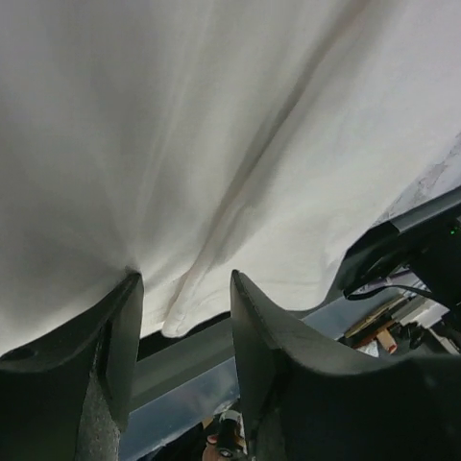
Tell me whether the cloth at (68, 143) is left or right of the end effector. left
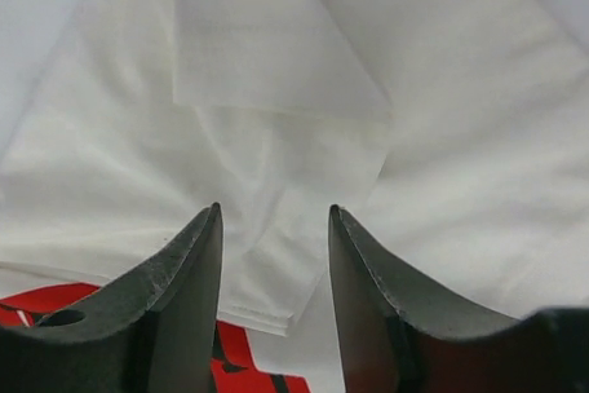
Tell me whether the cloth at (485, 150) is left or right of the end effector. right
